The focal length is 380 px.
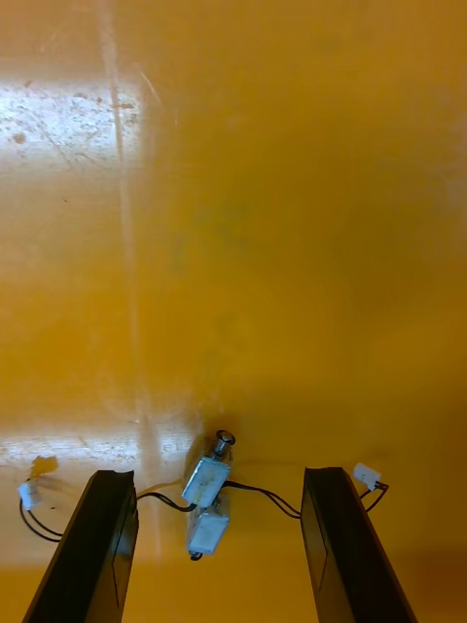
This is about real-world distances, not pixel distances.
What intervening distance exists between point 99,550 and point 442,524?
0.138 meters

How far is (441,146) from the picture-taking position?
4.31 inches

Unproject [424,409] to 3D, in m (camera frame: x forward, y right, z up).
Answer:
(0.135, 0.071, -0.038)

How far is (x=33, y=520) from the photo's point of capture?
0.146 meters

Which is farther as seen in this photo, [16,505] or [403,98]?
[16,505]

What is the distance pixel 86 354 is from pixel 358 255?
9.3 centimetres

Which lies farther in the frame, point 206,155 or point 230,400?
point 230,400

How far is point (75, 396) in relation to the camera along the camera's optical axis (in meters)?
0.130

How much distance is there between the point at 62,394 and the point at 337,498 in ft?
0.303

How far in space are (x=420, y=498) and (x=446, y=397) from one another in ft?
0.145

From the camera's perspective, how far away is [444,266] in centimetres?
12.0

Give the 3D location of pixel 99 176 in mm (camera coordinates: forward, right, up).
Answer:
(110, -36, 36)

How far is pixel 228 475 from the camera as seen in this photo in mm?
130

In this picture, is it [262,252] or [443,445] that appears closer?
[262,252]

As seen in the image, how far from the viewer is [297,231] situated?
0.380 ft

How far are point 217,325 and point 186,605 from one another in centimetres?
12.7

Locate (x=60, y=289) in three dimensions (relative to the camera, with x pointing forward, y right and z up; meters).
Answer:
(0.119, -0.051, 0.004)

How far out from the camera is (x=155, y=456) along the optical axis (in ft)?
0.453

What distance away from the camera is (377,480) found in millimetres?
143

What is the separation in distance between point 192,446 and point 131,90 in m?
0.115

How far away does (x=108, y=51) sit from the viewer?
10.1 cm
